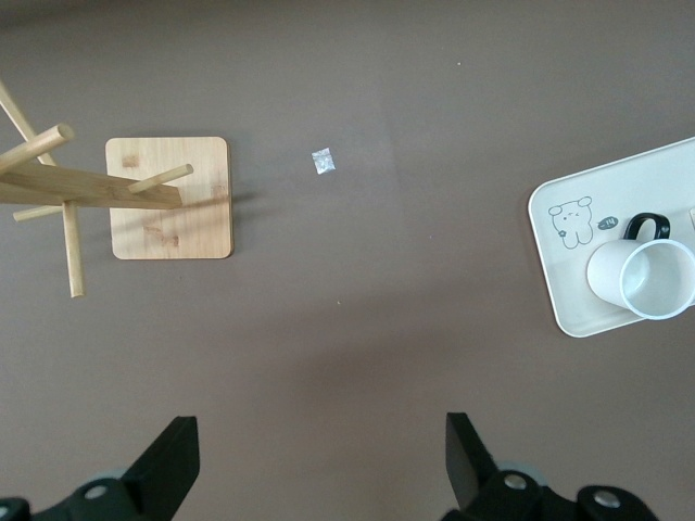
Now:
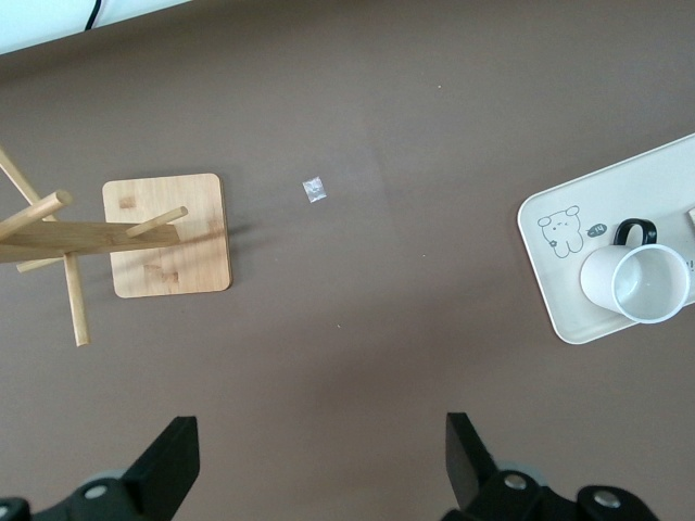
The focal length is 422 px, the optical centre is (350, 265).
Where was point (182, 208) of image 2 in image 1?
[188, 166]
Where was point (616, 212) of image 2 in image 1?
[629, 205]
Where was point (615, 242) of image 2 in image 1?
[625, 236]
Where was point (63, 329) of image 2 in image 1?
[58, 287]
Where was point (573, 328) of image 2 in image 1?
[577, 321]
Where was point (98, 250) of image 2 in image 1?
[98, 202]
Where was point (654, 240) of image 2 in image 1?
[666, 235]
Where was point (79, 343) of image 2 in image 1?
[74, 294]
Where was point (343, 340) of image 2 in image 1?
[342, 317]
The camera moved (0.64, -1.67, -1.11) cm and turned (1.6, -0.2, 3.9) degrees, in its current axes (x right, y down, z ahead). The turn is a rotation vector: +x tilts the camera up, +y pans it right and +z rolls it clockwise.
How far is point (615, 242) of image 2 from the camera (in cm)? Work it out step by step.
In image 1: (625, 236)
Lens distortion: small
Corrected for the turn = (625, 236) rotated by (-1.6, 0.2, -3.9) degrees = (624, 229)
Shift in y = 229 - 242 = -13 px
Pixels from centre = 229 - 265 = -36 px
Depth = (focal length * move down - pixels from centre * move ahead) / shift = (422 * (-1.67) - (-36) * (-1.11)) / (-13) = (-704.74 - 39.96) / (-13) = -744.7 / (-13) = 57.3 cm
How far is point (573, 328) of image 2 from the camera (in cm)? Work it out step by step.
In image 1: (577, 321)
Lens distortion: small
Corrected for the turn = (577, 321) rotated by (-1.6, 0.2, -3.9) degrees = (583, 317)
Shift in y = 317 - 328 = -11 px
Pixels from centre = 317 - 265 = 52 px
Depth = (focal length * move down - pixels from centre * move ahead) / shift = (422 * (-1.67) - 52 * (-1.11)) / (-11) = (-704.74 - (-57.72)) / (-11) = -647.02 / (-11) = 58.8 cm
